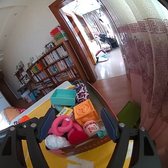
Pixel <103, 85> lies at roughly 5 ft from the camera.
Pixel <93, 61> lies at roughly 9 ft from the camera.
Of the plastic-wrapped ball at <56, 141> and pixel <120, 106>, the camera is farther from pixel <120, 106>.
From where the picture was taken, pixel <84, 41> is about 8 ft away.
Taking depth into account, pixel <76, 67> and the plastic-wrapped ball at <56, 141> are 5 ft apart.
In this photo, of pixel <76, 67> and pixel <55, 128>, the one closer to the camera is pixel <55, 128>.
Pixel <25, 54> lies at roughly 6 ft from the camera.
